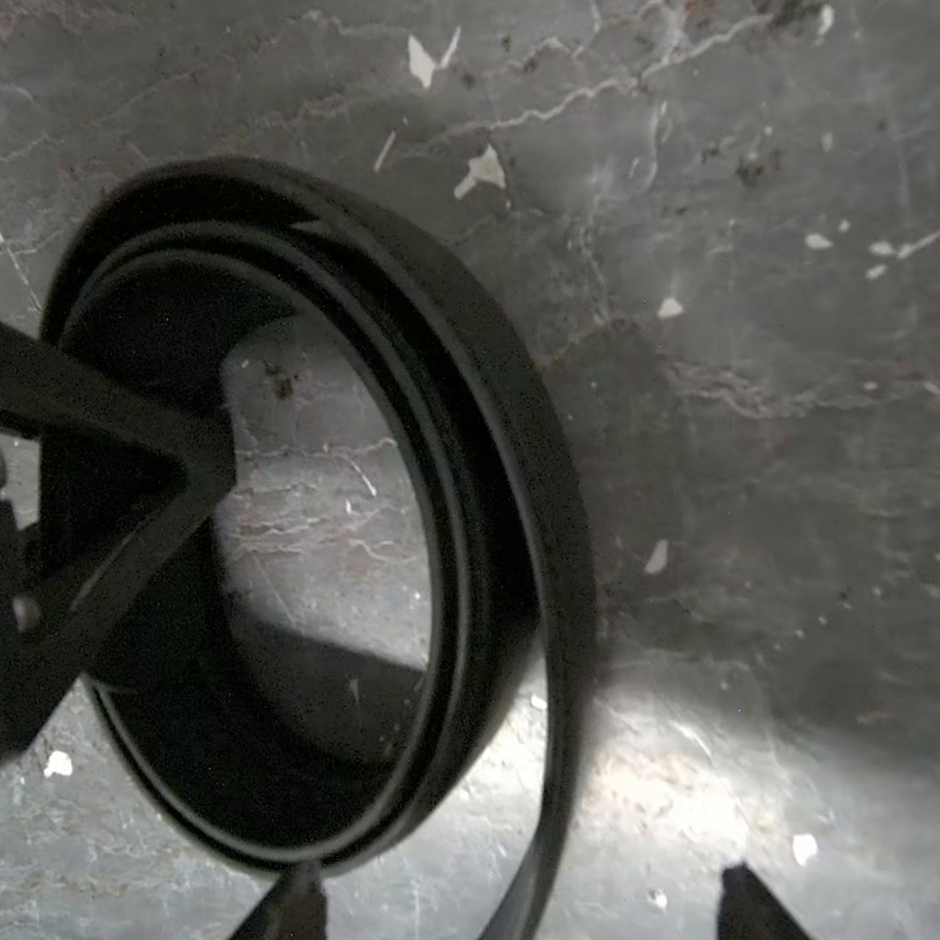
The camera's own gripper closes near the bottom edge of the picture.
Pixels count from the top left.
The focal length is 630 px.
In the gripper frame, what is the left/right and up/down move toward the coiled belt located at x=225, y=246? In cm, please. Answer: 5.5 cm to the left, 8.0 cm up
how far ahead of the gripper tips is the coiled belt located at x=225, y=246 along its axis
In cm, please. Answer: ~5.8 cm
